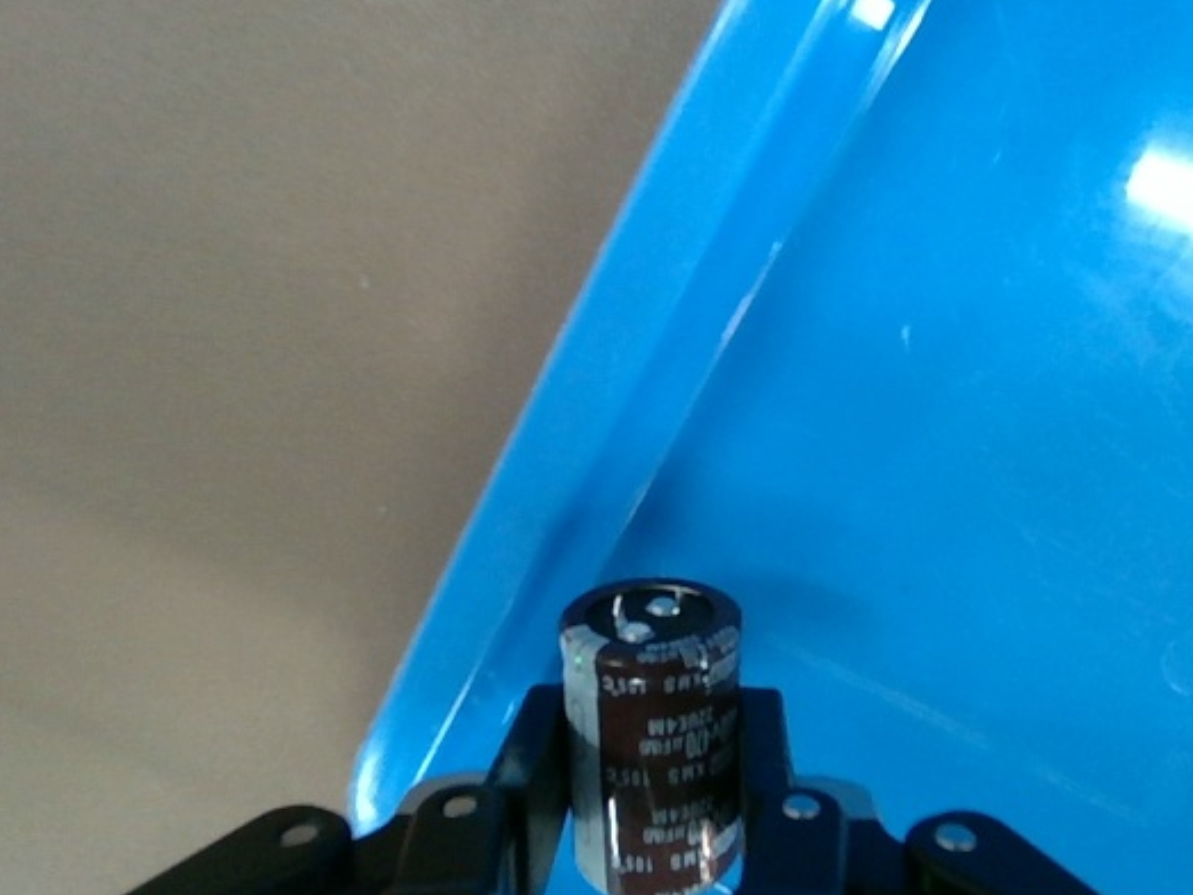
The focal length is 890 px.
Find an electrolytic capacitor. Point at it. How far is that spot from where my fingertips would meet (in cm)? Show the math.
Where the fingertips would meet: pixel (652, 769), depth ≈ 16.4 cm
Electrolytic capacitor: pixel (651, 740), depth ≈ 13.8 cm
Ahead = object depth - fingertip depth = 13.8 - 16.4 = -2.6 cm
Right of the fingertips ≈ 0.2 cm
Down from the fingertips ≈ -1.4 cm
Total distance = sqrt(ahead^2 + right^2 + down^2) = sqrt((-2.6)^2 + 0.2^2 + (-1.4)^2) = 3.0 cm
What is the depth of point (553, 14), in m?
0.16
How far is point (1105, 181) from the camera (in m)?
0.15
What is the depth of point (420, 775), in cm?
17.1
